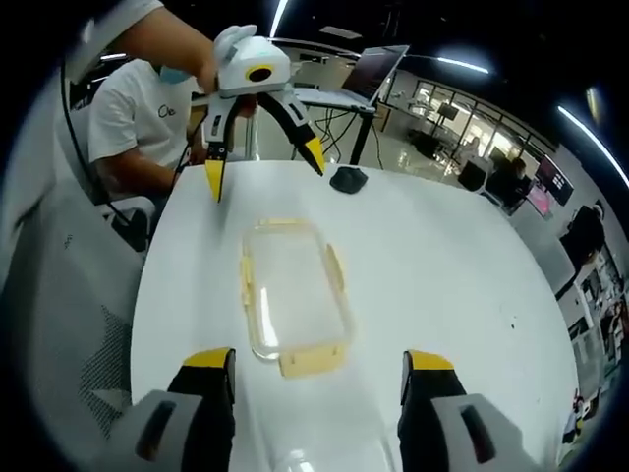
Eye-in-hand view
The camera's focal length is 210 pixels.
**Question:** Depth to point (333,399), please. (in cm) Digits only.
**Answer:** 15.9

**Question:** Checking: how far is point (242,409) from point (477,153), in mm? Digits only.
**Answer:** 5444

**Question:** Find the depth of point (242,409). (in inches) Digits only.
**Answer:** 5.4

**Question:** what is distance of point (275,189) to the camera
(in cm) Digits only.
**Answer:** 36.0

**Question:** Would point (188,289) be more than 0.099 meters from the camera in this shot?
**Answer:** Yes.

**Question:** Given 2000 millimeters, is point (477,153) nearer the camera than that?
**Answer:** No.

